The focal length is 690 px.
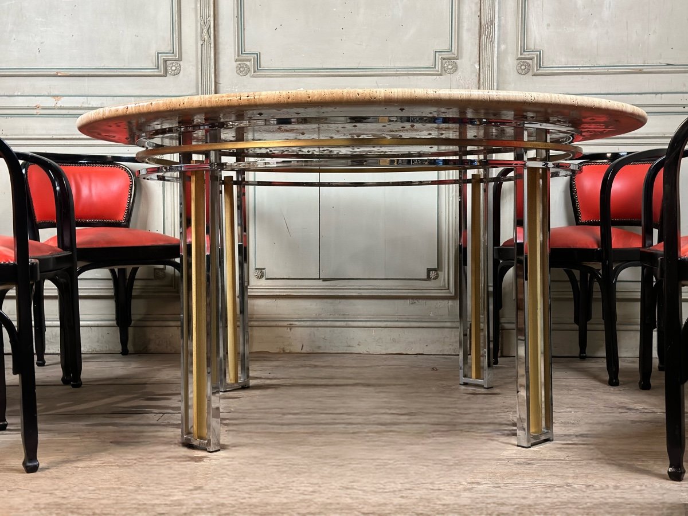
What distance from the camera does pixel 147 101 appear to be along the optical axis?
1.12m

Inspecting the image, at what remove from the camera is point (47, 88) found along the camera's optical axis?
2607mm

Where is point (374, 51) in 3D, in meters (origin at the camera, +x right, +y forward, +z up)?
(0.11, 2.55, 0.77)

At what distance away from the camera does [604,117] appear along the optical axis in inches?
47.6

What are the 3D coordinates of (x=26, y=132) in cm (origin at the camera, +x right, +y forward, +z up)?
(-120, 261, 47)

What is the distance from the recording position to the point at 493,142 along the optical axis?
1.20 metres

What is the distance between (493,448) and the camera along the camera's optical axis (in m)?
1.39

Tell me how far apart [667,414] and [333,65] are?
1.78 meters

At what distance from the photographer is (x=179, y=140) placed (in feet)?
4.42

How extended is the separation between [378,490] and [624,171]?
1.65m

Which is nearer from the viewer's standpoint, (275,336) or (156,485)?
(156,485)

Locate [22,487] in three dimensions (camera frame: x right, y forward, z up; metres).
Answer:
(-0.55, 1.18, -0.39)

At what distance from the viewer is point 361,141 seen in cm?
113

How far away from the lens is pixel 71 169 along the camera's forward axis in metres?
2.43

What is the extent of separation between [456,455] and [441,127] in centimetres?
63

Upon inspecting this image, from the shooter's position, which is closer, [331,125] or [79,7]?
[331,125]

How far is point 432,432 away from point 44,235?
183 cm

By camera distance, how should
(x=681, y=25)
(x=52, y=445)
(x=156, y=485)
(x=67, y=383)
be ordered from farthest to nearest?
(x=681, y=25) > (x=67, y=383) > (x=52, y=445) > (x=156, y=485)

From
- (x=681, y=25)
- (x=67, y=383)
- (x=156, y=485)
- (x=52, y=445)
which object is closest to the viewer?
(x=156, y=485)

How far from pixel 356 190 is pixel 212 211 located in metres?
1.29

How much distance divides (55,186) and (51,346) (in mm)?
975

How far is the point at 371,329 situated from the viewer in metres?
2.60

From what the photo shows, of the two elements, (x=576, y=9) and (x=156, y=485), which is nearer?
(x=156, y=485)
